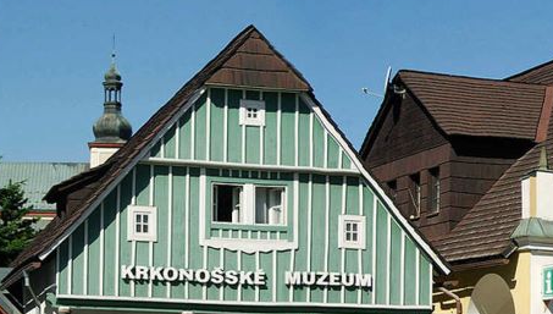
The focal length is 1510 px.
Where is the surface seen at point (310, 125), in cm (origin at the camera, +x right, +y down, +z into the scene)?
(70, -65, 3104)

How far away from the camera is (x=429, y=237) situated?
37.6 m

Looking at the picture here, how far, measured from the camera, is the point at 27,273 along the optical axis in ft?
101

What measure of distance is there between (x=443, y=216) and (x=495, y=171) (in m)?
1.65

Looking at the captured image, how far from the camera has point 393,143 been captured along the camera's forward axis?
40191 mm

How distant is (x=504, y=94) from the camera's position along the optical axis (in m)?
38.4

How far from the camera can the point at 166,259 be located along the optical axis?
29902mm

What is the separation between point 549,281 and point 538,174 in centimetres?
237

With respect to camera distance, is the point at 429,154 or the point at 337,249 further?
the point at 429,154

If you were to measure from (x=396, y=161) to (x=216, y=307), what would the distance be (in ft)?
36.7

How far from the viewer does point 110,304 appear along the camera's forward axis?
29.4m

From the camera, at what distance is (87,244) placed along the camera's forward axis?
96.3ft

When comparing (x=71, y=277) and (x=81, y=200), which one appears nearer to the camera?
(x=71, y=277)

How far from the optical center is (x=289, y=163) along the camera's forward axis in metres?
30.8

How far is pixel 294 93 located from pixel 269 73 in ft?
2.37

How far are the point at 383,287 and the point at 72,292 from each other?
255 inches

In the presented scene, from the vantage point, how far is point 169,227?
1182 inches

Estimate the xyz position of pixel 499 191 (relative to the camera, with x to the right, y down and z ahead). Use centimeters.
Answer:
(523, 80, 3528)

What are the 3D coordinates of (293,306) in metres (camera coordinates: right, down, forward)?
(0.35, 3.02, 30.55)

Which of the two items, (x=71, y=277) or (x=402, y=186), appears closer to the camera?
(x=71, y=277)

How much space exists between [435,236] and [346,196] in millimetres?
6506
